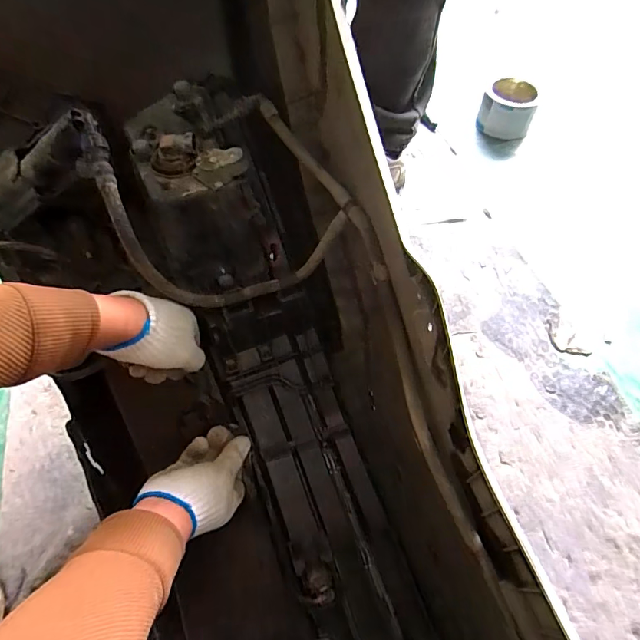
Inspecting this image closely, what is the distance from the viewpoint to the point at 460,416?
1.255 ft

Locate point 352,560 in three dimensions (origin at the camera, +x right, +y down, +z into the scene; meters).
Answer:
(0.039, 0.287, 0.509)

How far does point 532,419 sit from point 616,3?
189.7cm

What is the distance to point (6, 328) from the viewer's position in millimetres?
316

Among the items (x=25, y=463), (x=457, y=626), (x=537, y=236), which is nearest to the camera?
(x=457, y=626)

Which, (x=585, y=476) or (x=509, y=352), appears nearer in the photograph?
(x=585, y=476)

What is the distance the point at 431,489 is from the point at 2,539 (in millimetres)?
569

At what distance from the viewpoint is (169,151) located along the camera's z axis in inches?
17.28

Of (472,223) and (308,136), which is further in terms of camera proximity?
(472,223)

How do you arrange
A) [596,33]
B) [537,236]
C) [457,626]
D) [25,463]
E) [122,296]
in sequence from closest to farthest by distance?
[122,296]
[457,626]
[25,463]
[537,236]
[596,33]

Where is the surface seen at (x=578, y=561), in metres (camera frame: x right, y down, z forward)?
(0.333, 0.311, 0.550)

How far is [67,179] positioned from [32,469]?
1.431 feet

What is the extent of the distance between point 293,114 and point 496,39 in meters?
1.252

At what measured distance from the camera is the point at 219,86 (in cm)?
53.2

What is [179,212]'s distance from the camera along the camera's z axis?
43.8cm

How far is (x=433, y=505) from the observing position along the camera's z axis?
536mm

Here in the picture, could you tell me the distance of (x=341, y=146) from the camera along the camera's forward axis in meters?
0.494

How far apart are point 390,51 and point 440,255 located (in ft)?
1.199

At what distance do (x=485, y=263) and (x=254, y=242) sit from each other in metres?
0.503

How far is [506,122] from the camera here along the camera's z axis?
1.002 meters

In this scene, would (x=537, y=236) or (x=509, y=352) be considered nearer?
(x=509, y=352)

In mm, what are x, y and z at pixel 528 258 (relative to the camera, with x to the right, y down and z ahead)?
(409, -121, 838)

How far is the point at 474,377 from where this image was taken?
0.689 metres
